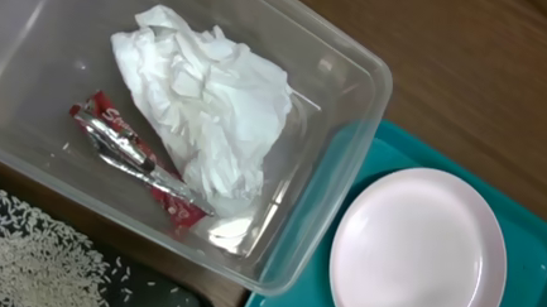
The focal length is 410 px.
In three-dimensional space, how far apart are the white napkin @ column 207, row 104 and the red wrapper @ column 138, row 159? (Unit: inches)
2.7 inches

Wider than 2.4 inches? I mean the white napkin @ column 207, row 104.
Yes

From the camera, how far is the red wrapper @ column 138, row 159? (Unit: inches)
11.9 inches

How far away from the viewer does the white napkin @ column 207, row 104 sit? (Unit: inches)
12.5 inches

